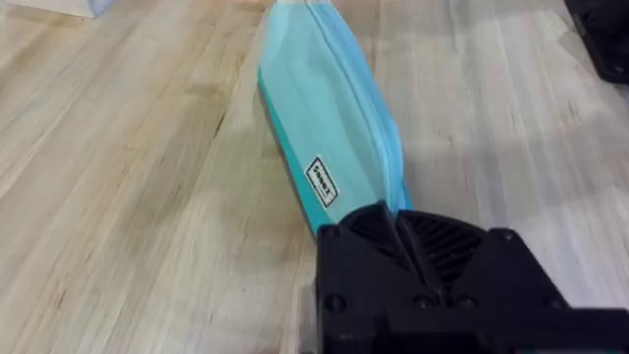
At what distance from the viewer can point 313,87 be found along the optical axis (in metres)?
0.227

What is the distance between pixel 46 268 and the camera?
0.246 metres

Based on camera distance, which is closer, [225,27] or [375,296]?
[375,296]

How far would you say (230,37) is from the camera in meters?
0.397

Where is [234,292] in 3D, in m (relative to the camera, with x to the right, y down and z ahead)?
(-0.052, 0.076, 0.243)

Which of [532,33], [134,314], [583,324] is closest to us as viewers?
[583,324]

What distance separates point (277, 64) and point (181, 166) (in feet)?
0.385

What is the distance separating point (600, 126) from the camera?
348 mm

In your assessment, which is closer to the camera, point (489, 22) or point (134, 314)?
point (134, 314)

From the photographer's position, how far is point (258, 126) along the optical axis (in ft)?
1.071

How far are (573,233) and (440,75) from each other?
0.194 metres

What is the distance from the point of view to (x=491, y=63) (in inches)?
15.55

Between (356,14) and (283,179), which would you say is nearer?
(283,179)

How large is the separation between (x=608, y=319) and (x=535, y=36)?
0.432m

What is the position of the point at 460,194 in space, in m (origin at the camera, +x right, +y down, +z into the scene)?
(0.123, 0.011, 0.296)

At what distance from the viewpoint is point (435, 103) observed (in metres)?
0.355

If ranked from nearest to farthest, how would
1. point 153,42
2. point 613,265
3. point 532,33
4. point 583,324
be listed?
point 583,324 < point 613,265 < point 153,42 < point 532,33

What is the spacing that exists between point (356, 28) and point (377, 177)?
28.2cm

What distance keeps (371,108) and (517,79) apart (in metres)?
0.267

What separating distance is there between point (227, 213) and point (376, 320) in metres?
0.192

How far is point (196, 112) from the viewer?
332mm

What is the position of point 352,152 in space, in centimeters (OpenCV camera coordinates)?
(2.4, -1.6, 21.1)

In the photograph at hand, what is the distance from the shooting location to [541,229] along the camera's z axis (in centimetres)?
28.1
